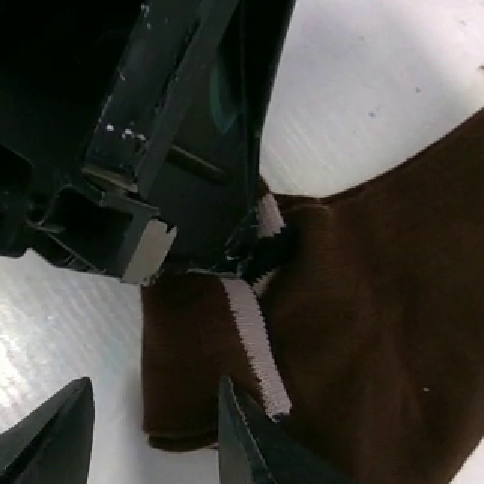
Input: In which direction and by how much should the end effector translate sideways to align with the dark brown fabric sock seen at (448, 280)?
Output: 8.9 centimeters right.
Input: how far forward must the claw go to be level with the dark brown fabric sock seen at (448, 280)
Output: 4.5 centimeters in the pointing direction.
